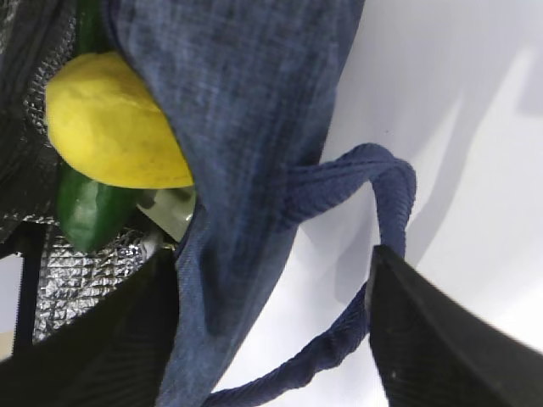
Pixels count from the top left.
To center on the yellow lemon, the arm must translate left.
Counting only the direction the gripper points, the yellow lemon is ahead of the jaw tips by 2.9 cm.
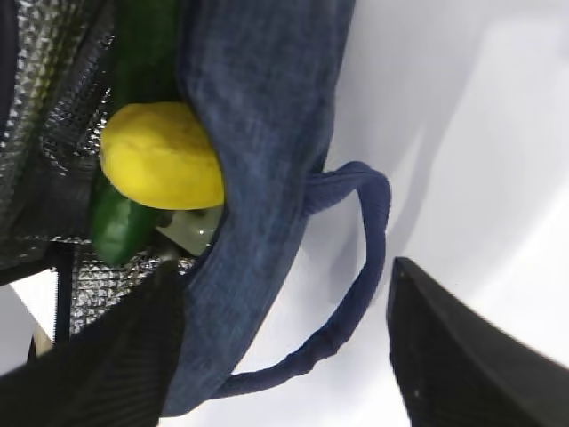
To center on the navy loop handle, the arm must translate right.
Counting only the direction the gripper points, the navy loop handle is ahead of the jaw tips by 3.2 cm.
